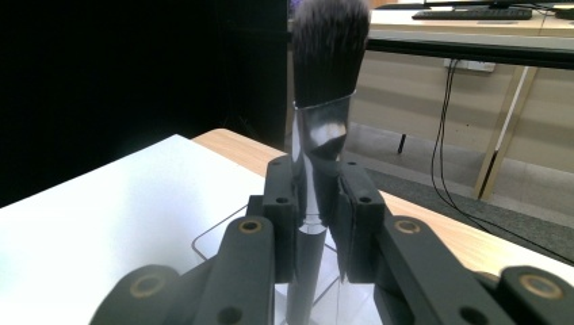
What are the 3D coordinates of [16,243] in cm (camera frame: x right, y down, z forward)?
(-32.6, 9.9, 35.4)

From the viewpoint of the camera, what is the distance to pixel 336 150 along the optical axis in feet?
0.25

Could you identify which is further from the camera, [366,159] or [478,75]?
[366,159]

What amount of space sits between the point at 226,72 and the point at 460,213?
1158 mm

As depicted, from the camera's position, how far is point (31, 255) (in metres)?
0.34

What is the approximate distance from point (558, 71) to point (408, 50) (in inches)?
21.93

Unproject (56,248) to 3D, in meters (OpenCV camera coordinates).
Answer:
(-0.269, 0.102, 0.341)

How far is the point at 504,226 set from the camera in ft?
4.01

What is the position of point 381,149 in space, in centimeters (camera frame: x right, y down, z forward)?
(57.8, -7.3, 179.8)

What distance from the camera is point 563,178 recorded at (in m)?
1.43

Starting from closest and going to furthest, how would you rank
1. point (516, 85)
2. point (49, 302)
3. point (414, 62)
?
point (49, 302)
point (516, 85)
point (414, 62)

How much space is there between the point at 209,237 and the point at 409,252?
311 millimetres

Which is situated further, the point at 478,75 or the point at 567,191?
the point at 567,191

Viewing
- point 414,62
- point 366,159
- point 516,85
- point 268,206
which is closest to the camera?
point 268,206

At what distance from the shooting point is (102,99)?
2.615 ft

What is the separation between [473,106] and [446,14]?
1.313 feet

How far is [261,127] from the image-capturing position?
1318 millimetres

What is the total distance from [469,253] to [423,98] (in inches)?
43.01

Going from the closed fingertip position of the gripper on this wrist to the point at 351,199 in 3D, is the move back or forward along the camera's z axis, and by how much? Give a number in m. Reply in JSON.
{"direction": "back", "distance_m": 0.035}

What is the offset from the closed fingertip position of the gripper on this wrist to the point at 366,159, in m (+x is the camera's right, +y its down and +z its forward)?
(0.458, -0.021, 1.612)

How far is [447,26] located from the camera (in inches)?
40.57

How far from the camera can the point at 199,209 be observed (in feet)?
1.26

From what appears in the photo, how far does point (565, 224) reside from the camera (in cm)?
120.6

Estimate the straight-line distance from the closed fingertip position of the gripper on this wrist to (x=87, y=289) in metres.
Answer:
0.30

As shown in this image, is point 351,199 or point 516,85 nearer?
point 351,199

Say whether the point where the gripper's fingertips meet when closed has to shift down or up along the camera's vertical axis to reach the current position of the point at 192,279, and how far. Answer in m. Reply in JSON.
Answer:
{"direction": "down", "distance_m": 0.018}

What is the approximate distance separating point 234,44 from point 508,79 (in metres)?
1.00
